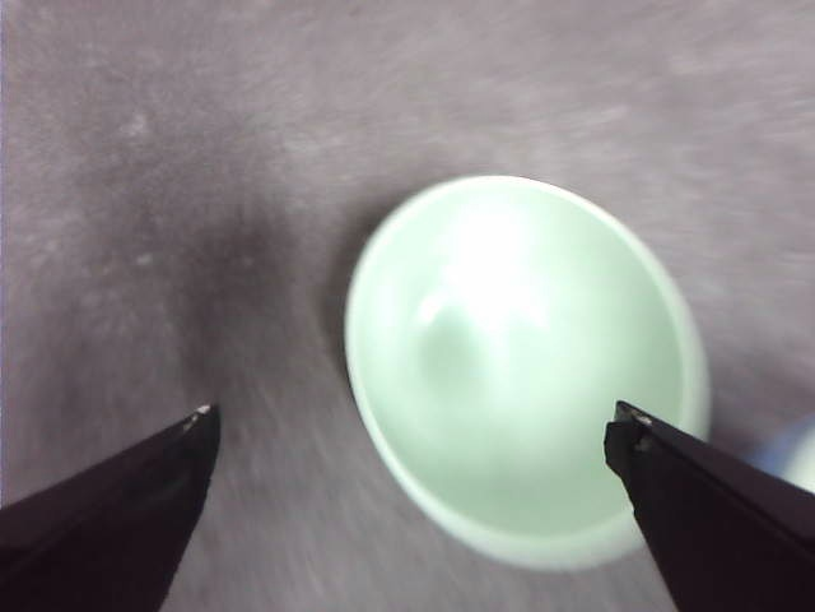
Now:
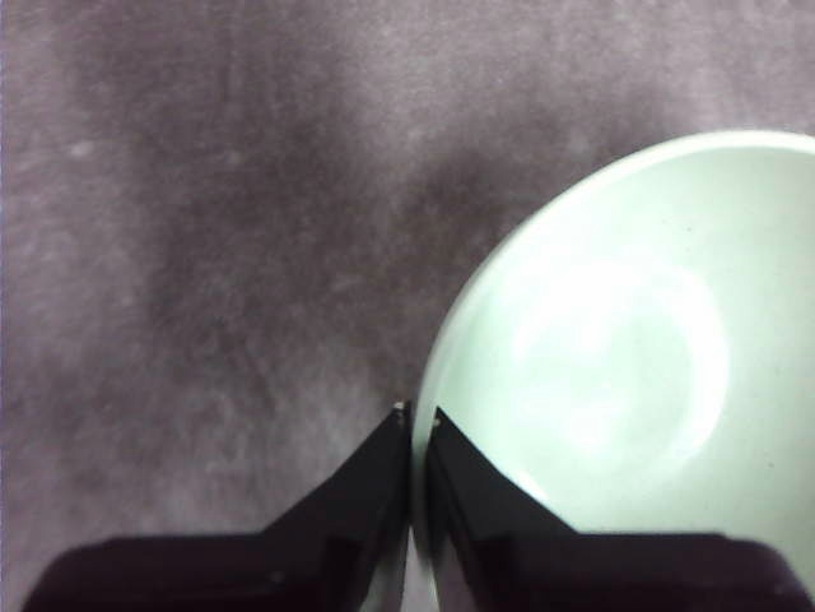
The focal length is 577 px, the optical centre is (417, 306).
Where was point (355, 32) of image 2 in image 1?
[327, 176]
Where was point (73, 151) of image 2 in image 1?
[137, 260]
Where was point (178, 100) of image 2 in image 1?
[209, 225]
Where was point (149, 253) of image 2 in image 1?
[189, 326]
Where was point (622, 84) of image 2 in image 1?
hidden
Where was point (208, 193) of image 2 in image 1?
[230, 284]
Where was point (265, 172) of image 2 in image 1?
[269, 269]
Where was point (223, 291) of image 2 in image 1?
[241, 350]
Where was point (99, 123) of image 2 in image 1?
[156, 242]
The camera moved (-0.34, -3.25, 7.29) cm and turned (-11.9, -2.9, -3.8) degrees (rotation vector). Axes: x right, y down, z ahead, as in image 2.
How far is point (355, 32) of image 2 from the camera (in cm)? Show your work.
Match in image 1: (327, 176)
Lens distortion: small
Without the rotation = (327, 176) rotated by (11.9, 2.9, 3.8) degrees = (365, 38)
Disparity in x = 365 - 355 = 10 px
Pixels from centre = 365 - 417 = -52 px
Depth = (focal length * move right - pixels from centre * move ahead) / disparity = (577 * (-0.34) - (-52) * 7.29) / 10 = (-196.18 - (-379.08)) / 10 = 182.9 / 10 = 18.3 cm
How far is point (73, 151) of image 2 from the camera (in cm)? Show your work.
Match in image 1: (137, 260)
Lens distortion: small
Without the rotation = (137, 260) rotated by (11.9, 2.9, 3.8) degrees = (169, 120)
Disparity in x = 169 - 73 = 96 px
Pixels from centre = 169 - 417 = -248 px
Depth = (focal length * move right - pixels from centre * move ahead) / disparity = (577 * (-0.34) - (-248) * 7.29) / 96 = (-196.18 - (-1807.92)) / 96 = 1611.74 / 96 = 16.8 cm
